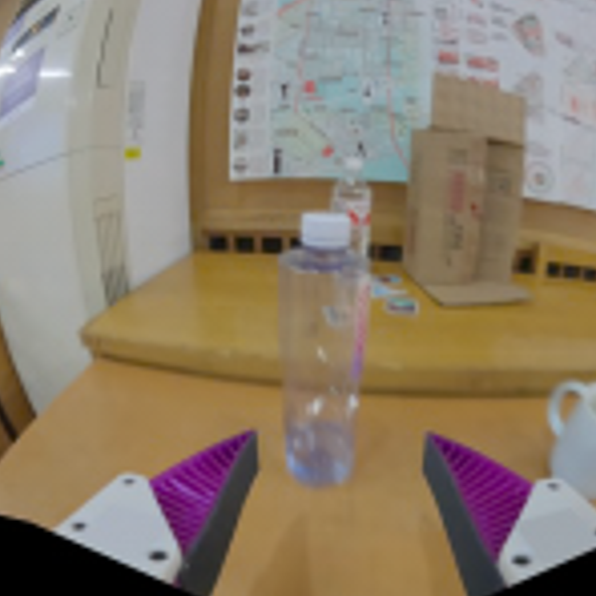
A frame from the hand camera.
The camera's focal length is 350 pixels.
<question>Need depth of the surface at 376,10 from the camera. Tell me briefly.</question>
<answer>24.7 inches from the camera.</answer>
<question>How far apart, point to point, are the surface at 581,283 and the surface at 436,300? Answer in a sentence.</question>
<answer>My estimate is 19.5 inches.</answer>
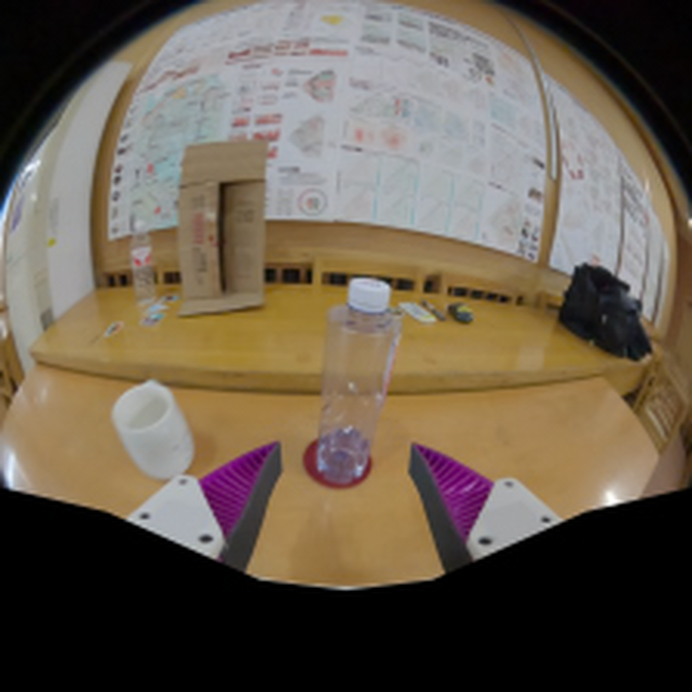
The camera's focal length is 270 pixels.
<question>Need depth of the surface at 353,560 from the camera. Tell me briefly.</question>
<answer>8.3 inches from the camera.</answer>
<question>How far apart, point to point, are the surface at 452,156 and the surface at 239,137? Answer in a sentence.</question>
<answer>My estimate is 26.2 inches.</answer>
